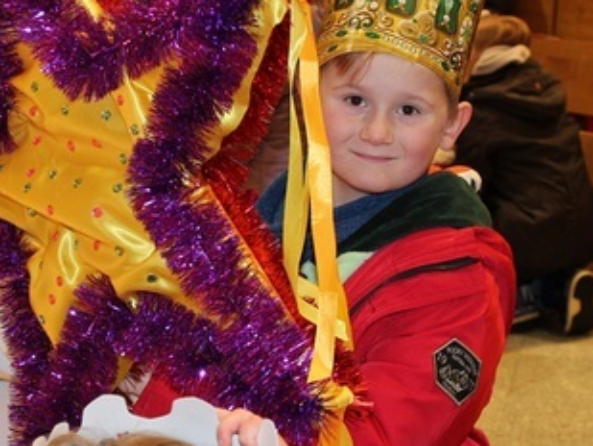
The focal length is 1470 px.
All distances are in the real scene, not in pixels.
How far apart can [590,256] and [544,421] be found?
3.04 feet

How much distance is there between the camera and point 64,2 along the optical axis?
1322mm

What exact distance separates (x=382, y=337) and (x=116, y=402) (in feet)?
1.40

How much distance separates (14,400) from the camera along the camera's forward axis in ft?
4.57

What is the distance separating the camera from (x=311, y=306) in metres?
1.37

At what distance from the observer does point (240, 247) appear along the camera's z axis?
131 cm

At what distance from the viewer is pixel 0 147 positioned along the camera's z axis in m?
1.41

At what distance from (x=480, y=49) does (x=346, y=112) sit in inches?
124

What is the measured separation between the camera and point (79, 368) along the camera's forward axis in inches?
51.8

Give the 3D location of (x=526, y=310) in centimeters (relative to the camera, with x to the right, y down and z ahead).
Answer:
(77, 29, 492)

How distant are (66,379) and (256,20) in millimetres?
360

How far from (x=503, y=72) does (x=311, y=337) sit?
3.53m

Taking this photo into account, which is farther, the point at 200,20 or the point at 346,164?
the point at 346,164

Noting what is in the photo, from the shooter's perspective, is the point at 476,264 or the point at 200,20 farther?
the point at 476,264

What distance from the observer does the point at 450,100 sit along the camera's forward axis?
164cm

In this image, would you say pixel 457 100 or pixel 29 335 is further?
pixel 457 100

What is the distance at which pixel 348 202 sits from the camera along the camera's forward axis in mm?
1653

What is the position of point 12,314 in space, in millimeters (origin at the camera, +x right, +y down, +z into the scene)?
(-272, 88, 1424)

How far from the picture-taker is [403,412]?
1434 mm

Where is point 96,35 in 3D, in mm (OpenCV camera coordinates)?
(-176, -166, 1312)

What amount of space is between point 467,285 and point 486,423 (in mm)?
2639
